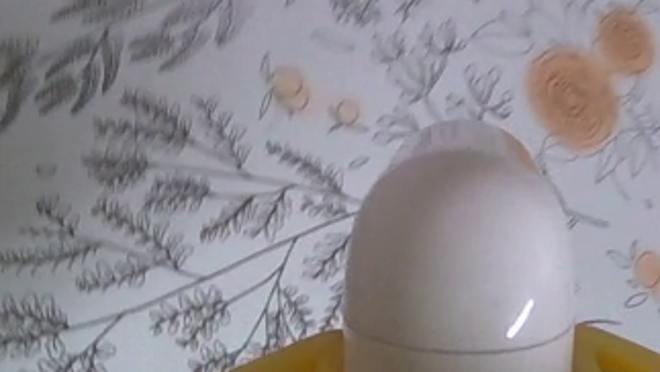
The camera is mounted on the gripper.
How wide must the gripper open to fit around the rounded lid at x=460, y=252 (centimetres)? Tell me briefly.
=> Around 2.0 cm across.
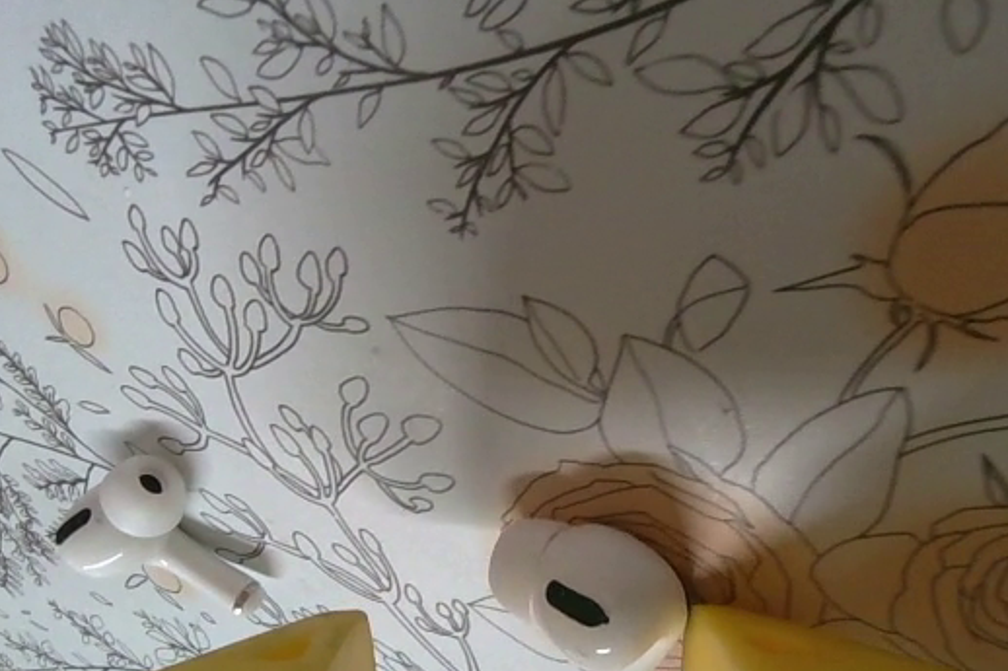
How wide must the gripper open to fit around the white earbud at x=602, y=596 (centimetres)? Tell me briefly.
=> Around 1.5 cm across.
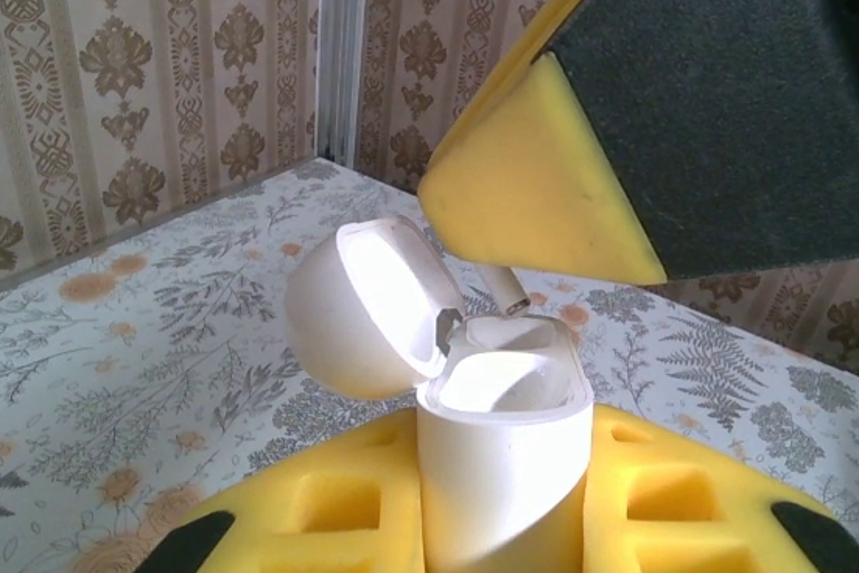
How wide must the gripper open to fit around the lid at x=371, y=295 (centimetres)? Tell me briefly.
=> Around 1.9 cm across.
